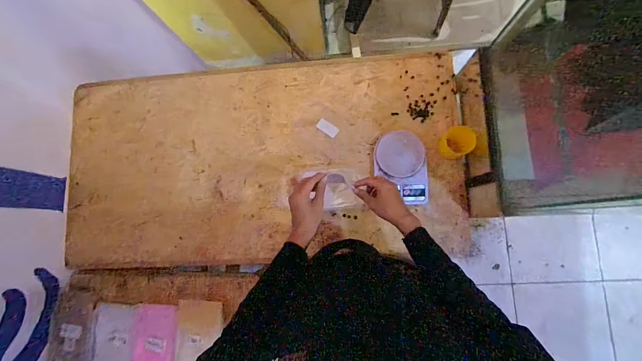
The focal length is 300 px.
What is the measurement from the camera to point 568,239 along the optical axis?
140.2 centimetres

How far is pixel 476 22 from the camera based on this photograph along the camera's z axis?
1.692m

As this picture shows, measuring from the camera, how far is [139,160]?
89.9 cm

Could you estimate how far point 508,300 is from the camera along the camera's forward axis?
1.463 metres

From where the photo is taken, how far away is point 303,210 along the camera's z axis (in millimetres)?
589

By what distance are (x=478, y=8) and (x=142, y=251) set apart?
6.493ft

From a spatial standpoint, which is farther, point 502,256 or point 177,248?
point 502,256

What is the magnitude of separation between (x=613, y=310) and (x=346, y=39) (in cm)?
184.3

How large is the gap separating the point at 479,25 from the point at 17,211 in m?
2.144

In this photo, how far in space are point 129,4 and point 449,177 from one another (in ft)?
4.118

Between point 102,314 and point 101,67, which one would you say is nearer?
point 102,314

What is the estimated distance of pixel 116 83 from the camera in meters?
0.958

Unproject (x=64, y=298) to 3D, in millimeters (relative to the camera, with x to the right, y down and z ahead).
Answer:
(-708, 326, 820)

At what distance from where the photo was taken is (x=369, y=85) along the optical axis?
2.808ft

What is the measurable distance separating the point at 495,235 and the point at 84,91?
1.766m

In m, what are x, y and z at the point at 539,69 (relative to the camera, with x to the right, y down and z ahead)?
(0.419, -0.213, 0.570)

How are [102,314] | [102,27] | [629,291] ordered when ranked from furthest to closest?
[629,291]
[102,27]
[102,314]

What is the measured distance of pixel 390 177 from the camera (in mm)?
797

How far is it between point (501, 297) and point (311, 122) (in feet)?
4.258

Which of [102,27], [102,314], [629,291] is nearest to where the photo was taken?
[102,314]

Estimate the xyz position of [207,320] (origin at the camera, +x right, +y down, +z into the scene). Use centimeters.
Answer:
(-31.0, 38.2, 80.9)

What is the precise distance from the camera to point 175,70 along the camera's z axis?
1307mm

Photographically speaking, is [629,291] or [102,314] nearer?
[102,314]
